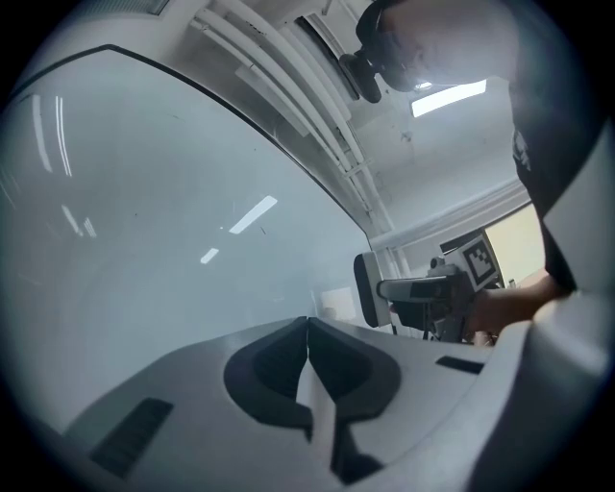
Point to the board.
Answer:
(144, 239)

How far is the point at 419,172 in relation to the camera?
2064 mm

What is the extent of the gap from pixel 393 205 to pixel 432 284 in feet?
8.29

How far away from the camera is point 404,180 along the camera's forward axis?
2189 millimetres

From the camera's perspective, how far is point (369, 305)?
0.605ft

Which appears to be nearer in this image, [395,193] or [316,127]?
[316,127]

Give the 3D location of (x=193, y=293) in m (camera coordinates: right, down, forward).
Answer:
(-0.088, 0.037, 0.092)

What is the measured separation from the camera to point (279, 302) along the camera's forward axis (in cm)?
16.0

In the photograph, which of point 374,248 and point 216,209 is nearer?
point 216,209

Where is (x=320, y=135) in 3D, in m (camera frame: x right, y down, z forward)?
(0.126, -1.109, 1.239)

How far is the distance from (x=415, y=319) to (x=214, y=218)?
310 mm

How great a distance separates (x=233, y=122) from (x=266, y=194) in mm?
179

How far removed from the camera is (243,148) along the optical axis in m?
0.21

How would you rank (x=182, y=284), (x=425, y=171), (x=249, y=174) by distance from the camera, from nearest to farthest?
(x=182, y=284), (x=249, y=174), (x=425, y=171)

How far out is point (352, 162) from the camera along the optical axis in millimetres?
1634

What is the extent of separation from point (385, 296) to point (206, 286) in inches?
8.03

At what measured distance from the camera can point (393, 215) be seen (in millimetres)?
2160

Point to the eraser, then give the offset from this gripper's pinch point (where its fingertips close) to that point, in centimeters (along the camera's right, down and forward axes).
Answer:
(367, 290), offset (7.6, 1.0, 8.1)

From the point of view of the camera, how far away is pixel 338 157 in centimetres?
147.4
